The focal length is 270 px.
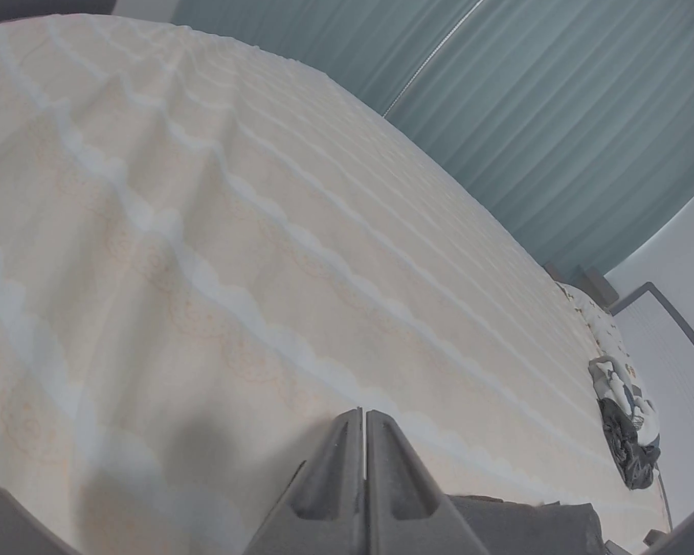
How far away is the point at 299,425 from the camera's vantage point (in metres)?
0.100

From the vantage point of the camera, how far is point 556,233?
130.4 centimetres

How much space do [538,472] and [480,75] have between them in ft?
4.999

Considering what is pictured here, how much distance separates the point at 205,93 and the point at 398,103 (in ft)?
4.197

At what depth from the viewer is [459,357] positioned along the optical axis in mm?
196

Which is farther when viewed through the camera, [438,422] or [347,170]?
[347,170]

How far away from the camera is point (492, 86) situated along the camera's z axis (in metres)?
1.020

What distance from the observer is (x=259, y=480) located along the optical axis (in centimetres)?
7.7

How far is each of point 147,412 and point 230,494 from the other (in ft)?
0.126

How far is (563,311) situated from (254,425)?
103.8 centimetres

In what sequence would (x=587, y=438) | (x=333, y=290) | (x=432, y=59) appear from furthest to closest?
(x=432, y=59), (x=587, y=438), (x=333, y=290)

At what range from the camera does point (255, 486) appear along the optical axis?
75mm

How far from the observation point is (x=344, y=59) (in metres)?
1.141

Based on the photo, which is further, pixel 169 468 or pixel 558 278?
pixel 558 278

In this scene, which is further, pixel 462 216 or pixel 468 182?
pixel 468 182

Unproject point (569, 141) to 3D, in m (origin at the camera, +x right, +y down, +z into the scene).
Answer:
(1.162, -0.725, 1.022)

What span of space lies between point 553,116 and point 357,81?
1033 millimetres

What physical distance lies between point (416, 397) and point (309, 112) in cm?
43.0

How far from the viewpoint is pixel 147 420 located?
68 mm

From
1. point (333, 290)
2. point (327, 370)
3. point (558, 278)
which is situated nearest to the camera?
point (327, 370)

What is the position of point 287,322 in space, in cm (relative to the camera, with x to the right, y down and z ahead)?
(-3.0, 2.2, 12.9)

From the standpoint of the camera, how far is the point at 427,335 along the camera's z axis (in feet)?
0.628

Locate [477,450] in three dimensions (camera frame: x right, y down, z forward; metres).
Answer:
(0.084, 0.114, 0.143)
